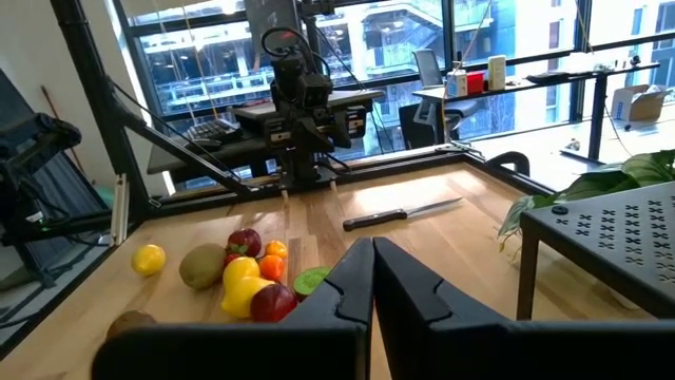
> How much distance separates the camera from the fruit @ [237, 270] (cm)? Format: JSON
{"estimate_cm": 41.1}
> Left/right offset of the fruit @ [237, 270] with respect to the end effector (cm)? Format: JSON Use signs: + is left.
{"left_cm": 14.0}
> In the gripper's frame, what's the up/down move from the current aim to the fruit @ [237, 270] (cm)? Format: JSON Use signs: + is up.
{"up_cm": -17.9}
